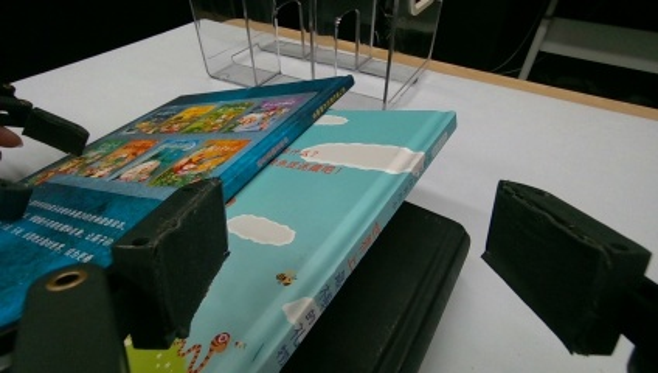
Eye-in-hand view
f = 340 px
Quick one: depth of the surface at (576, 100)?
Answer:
39.0 cm
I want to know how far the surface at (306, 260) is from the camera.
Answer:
12.2 cm
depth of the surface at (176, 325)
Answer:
6.6 cm
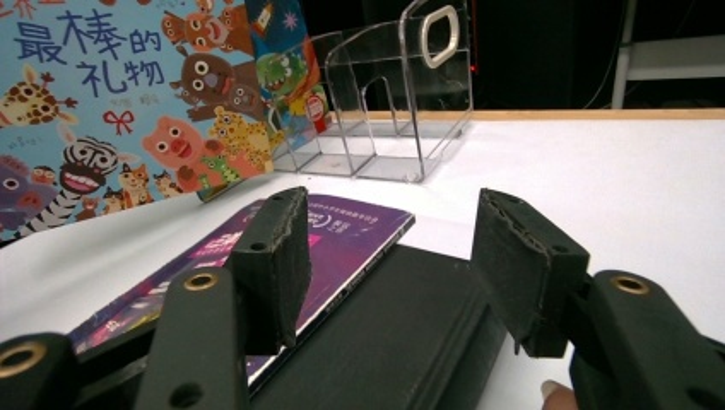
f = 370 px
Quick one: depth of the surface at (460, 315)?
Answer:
16.3 cm
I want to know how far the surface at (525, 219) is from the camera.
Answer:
8.6 cm
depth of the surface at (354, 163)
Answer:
40.6 cm
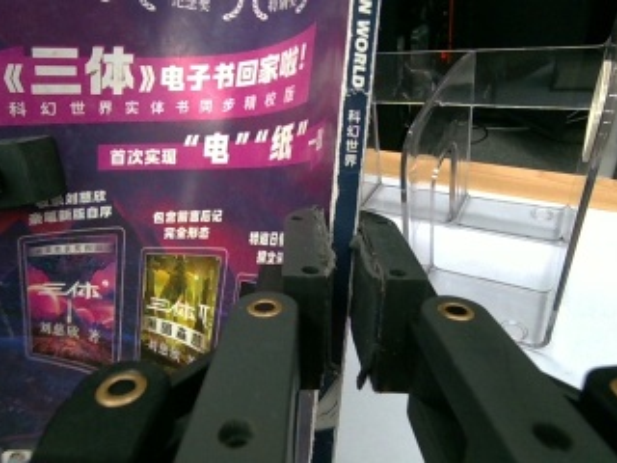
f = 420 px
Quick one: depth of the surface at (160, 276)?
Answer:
16.5 cm
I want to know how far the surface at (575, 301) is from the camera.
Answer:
25.9 cm
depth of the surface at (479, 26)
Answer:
157.9 cm
